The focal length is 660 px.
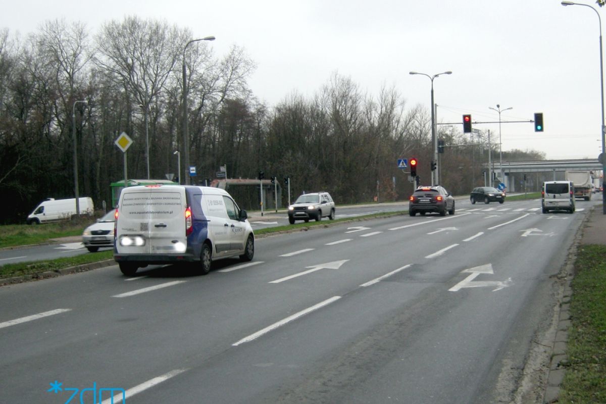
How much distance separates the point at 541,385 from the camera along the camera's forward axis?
5.97 m

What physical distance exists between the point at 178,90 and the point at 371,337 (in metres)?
55.6

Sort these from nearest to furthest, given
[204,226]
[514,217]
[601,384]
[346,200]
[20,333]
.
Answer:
[601,384] < [20,333] < [204,226] < [514,217] < [346,200]

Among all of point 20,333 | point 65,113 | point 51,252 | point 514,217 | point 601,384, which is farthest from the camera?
point 65,113

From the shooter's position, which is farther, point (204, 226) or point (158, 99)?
point (158, 99)

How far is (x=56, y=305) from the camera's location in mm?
10094

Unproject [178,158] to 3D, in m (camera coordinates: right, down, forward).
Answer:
(-11.18, -3.86, 59.00)

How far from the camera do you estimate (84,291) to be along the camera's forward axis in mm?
11578

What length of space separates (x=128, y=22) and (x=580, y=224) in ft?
146

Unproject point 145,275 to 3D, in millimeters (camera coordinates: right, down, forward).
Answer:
(-3307, 1545, 13867)

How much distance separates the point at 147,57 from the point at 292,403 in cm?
5790

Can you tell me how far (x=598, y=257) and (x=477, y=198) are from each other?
168 ft

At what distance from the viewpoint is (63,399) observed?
5.49m

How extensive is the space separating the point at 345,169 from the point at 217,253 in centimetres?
6069

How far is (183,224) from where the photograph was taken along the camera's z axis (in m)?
13.2

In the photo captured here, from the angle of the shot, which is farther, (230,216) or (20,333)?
(230,216)

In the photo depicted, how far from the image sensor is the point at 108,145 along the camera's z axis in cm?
6209

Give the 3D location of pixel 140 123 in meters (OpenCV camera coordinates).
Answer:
(-15.27, -7.34, 62.03)

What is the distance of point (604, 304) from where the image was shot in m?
8.80

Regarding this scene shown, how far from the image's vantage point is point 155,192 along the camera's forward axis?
13469 mm

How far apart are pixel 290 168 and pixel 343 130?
8.55 meters

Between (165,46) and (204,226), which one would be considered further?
(165,46)

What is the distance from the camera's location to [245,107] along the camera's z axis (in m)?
68.2
